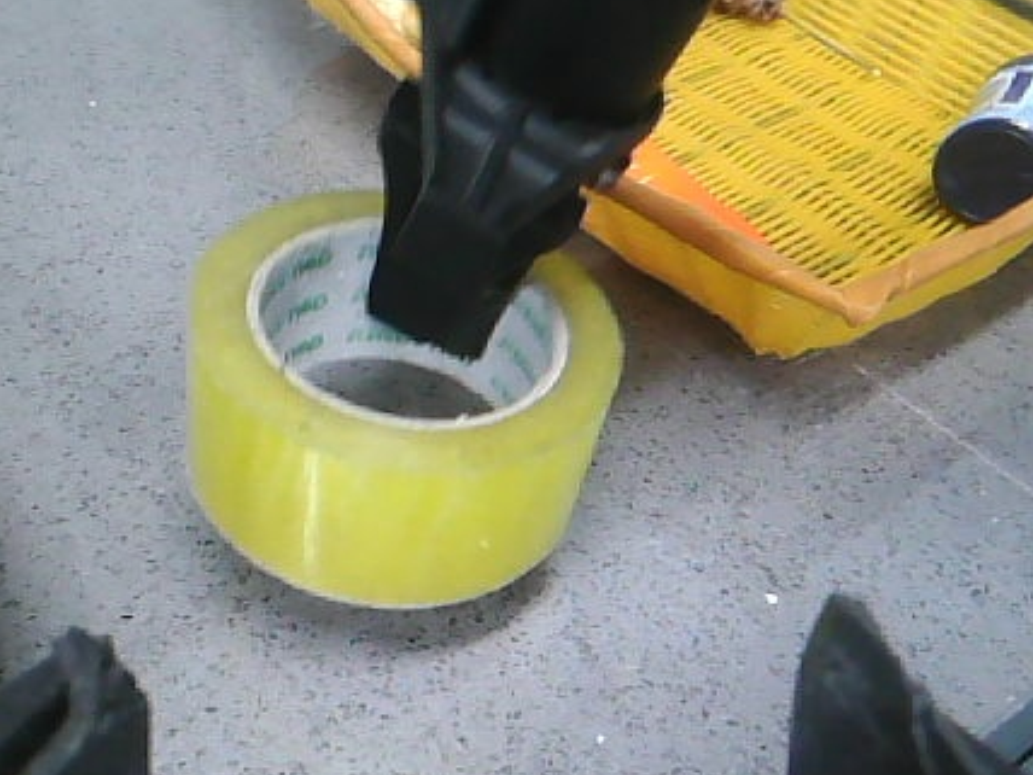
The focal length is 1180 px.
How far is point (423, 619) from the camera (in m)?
0.337
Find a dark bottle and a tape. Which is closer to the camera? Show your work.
Dark bottle: pixel (1017, 138), depth ≈ 46.2 cm
Tape: pixel (399, 440), depth ≈ 27.1 cm
Compare the depths: 27.1 < 46.2
Closer to the camera: tape
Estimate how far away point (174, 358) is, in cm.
40.8
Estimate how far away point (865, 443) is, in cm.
40.5
